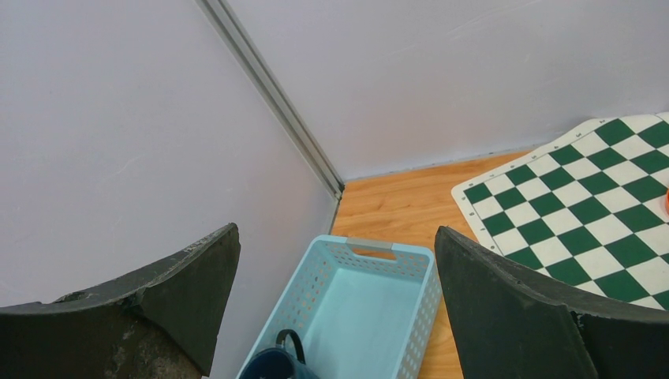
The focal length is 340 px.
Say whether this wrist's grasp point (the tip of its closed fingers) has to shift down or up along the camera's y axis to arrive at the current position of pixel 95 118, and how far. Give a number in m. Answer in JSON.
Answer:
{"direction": "up", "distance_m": 0.101}

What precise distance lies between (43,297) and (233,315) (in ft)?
0.78

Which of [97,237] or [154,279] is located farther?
[97,237]

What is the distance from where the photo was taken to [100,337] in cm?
6.1

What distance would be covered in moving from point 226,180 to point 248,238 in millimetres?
100

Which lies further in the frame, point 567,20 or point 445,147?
point 445,147

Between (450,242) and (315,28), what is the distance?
1.686ft

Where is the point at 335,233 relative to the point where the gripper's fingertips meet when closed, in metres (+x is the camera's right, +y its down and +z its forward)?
(-0.008, 0.062, 0.522)

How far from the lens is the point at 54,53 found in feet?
1.16

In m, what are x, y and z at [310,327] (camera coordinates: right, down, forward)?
(-0.048, 0.214, 0.543)

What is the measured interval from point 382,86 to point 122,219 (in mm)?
440

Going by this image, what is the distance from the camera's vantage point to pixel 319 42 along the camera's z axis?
564 mm

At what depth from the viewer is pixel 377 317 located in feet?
1.65

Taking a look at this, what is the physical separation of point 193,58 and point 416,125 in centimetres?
39.2

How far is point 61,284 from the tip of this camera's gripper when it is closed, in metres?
0.33

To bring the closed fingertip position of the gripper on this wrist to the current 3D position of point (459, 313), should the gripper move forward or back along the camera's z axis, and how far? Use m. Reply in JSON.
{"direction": "back", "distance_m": 0.031}

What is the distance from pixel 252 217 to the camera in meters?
0.57

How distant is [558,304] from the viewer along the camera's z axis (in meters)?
0.07

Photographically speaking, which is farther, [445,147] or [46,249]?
[445,147]

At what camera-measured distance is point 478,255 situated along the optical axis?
10.6 cm

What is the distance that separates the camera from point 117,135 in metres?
0.40

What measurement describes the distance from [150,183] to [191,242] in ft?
0.31

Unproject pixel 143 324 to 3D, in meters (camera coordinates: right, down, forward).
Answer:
(-0.043, 0.029, 0.075)

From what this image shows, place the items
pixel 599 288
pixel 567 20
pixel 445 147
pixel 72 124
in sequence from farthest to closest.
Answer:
pixel 445 147
pixel 567 20
pixel 599 288
pixel 72 124

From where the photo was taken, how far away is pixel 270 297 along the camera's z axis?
0.57m

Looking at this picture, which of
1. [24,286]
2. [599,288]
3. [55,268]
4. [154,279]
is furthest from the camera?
[599,288]

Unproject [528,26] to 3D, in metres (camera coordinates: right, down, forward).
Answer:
(0.264, -0.234, 0.476)
